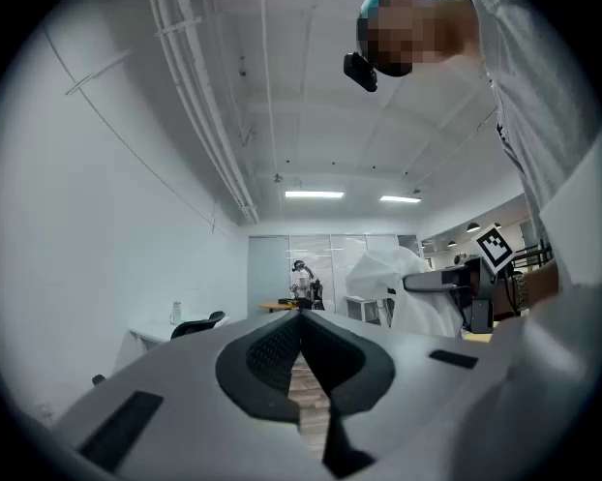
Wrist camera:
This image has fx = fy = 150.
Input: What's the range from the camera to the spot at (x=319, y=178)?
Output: 3.42 metres
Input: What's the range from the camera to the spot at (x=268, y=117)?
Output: 2.09 metres
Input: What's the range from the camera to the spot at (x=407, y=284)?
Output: 0.20 metres
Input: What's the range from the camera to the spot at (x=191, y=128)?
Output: 1.46 metres
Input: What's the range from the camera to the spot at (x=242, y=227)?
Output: 3.83 metres
